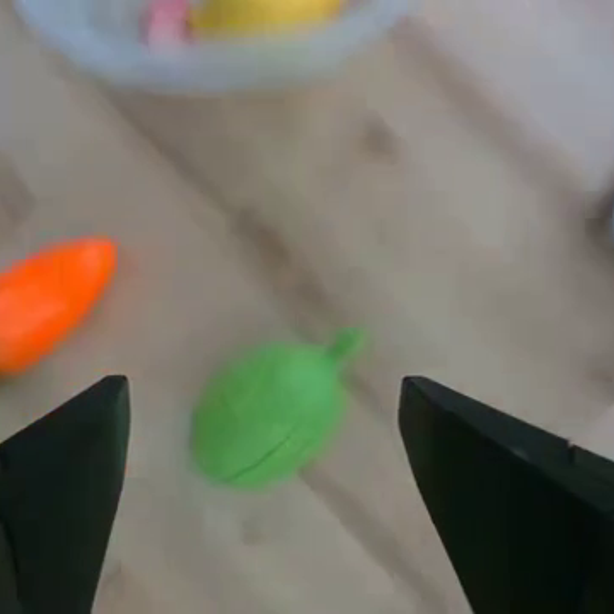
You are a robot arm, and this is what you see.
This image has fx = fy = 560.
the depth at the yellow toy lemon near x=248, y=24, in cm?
That's 20.2 centimetres.

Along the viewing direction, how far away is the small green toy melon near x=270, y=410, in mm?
I'd estimate 205 millimetres.

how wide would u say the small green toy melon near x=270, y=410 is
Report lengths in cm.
roughly 6.2 centimetres

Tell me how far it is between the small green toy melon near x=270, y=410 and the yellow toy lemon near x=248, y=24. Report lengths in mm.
My estimate is 142 millimetres.

